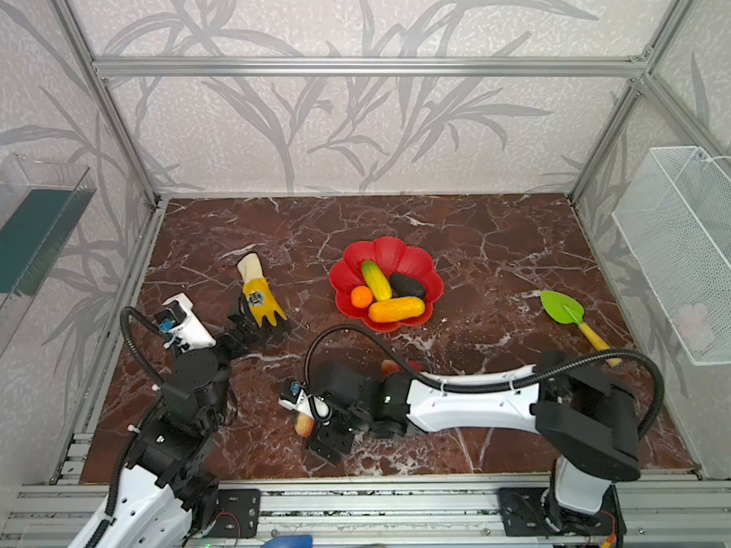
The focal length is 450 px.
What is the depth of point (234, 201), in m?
1.227
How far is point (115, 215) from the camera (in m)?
1.106
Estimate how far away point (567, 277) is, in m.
1.074
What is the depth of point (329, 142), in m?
1.144
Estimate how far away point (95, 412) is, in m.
0.879
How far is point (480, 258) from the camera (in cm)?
110.9
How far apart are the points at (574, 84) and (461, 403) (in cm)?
83.8
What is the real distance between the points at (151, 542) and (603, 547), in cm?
69.2
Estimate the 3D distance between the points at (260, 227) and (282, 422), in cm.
50.7
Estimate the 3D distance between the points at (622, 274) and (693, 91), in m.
0.440
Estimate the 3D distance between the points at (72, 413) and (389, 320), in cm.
67.8
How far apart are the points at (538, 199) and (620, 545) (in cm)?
80.4
